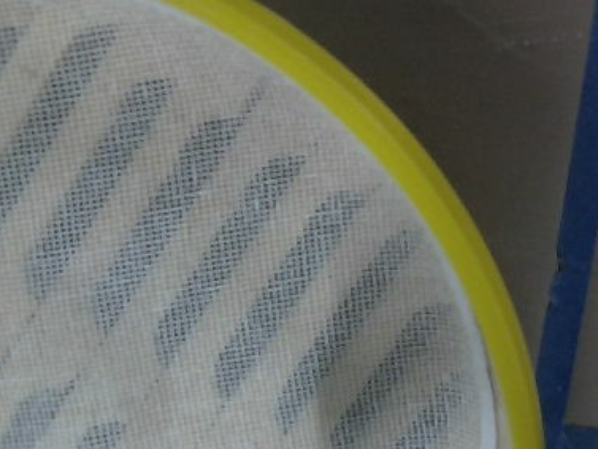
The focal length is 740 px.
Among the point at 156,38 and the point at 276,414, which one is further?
the point at 276,414

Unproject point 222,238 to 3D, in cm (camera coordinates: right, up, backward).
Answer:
(-1.7, -0.3, -16.6)

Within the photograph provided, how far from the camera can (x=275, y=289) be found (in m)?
0.167

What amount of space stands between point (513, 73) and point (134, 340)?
0.110 m

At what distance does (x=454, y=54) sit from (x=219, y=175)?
65 mm

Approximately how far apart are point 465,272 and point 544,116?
0.241ft

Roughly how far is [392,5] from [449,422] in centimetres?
9.9

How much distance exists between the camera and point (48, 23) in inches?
5.84

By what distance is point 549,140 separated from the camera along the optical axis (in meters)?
0.180

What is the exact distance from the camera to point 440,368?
0.534ft

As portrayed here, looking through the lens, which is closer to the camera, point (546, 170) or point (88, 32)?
point (88, 32)

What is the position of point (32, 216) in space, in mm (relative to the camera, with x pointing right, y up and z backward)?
(-58, 2, -169)

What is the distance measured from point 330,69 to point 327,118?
2.6cm

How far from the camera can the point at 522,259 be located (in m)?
0.186

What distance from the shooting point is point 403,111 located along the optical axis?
0.181m

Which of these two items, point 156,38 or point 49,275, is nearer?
point 156,38

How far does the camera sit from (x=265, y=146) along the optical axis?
157 millimetres

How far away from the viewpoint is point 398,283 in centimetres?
16.0

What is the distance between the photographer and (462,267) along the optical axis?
12.3 cm

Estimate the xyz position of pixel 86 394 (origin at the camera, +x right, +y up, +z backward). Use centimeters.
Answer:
(-4.9, -4.0, -17.8)

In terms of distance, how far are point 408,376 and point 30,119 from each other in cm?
9.8
